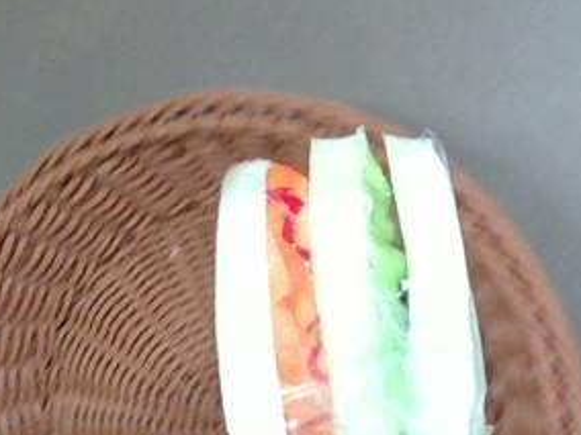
**Question:** Looking at this photo, is pixel (x=256, y=166) or pixel (x=397, y=286) farther from where the picture was taken?
A) pixel (x=256, y=166) B) pixel (x=397, y=286)
**Answer:** A) pixel (x=256, y=166)

**Question:** Looking at this photo, is pixel (x=500, y=101) or pixel (x=289, y=219) farther from where the picture was taken?
A) pixel (x=500, y=101) B) pixel (x=289, y=219)
**Answer:** A) pixel (x=500, y=101)

**Question:** Please report the distance between the lens and pixel (x=539, y=242).
A) 9.9 inches B) 14.0 inches
**Answer:** B) 14.0 inches

